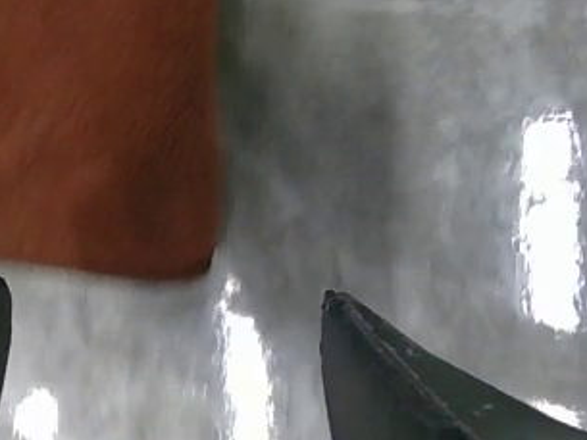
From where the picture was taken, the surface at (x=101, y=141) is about 18.7cm away.
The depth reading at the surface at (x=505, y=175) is 18.8cm.
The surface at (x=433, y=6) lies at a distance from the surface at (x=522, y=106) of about 3.1cm.
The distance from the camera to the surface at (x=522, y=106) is 18.5cm.
